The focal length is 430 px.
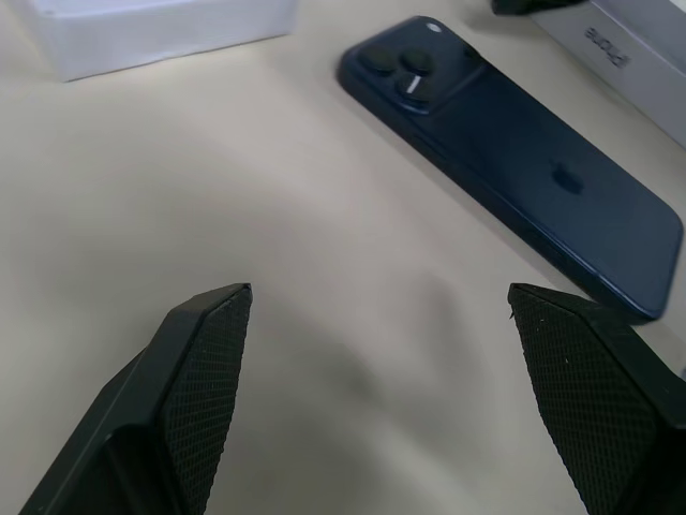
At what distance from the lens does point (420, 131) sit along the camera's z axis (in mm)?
162

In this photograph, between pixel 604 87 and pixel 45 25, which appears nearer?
pixel 45 25

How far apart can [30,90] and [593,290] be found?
20.0 centimetres

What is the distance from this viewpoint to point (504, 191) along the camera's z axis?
16.1 centimetres

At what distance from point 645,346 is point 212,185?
0.368ft

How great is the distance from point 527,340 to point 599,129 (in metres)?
0.180

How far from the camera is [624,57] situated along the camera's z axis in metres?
0.239

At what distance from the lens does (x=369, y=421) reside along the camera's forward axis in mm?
108

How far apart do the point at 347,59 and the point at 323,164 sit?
52mm

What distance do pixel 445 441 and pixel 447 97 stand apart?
13.4 centimetres

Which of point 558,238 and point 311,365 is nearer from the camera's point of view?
point 311,365

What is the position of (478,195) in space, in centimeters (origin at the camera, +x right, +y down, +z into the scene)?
(5.2, -2.5, 16.1)

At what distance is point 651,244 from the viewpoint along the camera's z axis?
17.6 centimetres

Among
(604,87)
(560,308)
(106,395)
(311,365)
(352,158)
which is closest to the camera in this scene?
(106,395)

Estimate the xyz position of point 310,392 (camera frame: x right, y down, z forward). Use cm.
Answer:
(-0.8, 3.3, 10.5)

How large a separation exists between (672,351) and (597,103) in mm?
141

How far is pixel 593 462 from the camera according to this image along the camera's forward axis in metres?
0.068

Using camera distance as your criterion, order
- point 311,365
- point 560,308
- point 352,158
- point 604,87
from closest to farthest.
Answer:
point 560,308 → point 311,365 → point 352,158 → point 604,87

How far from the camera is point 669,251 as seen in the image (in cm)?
17.8

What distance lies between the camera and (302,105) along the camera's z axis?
0.156 m

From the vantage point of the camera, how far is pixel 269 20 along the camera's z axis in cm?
16.5

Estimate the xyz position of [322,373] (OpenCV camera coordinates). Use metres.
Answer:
(-0.006, 0.029, 0.109)

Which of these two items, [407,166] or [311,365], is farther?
[407,166]
